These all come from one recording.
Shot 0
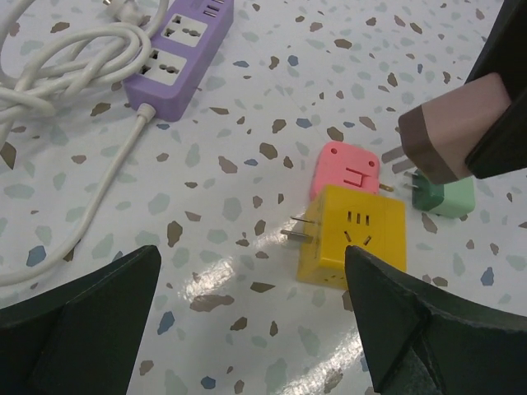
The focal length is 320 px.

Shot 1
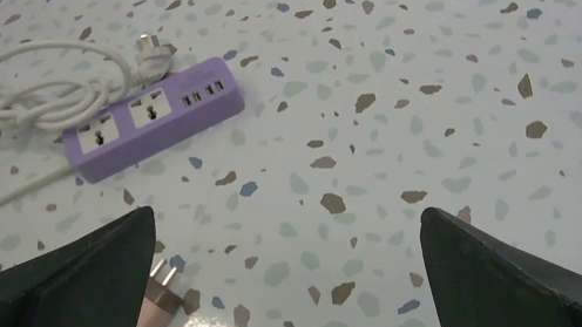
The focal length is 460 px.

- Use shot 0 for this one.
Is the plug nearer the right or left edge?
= right
